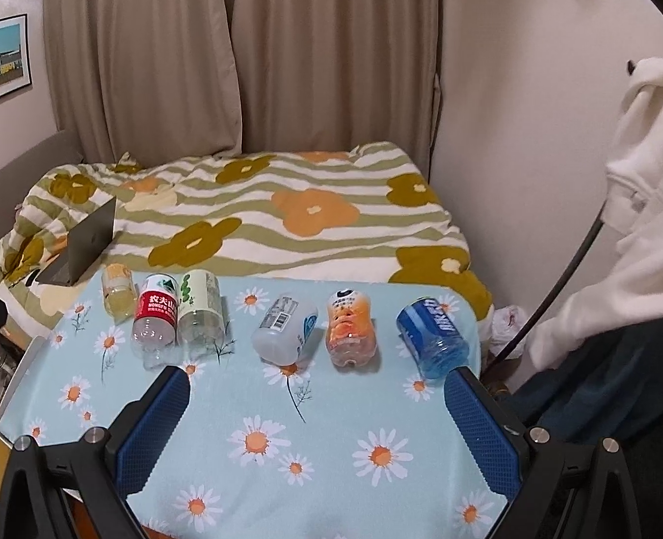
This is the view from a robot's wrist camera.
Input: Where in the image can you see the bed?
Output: (314, 205)
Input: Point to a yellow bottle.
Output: (118, 293)
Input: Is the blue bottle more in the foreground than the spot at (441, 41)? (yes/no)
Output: yes
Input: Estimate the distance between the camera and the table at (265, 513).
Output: About 0.220 m from the camera.
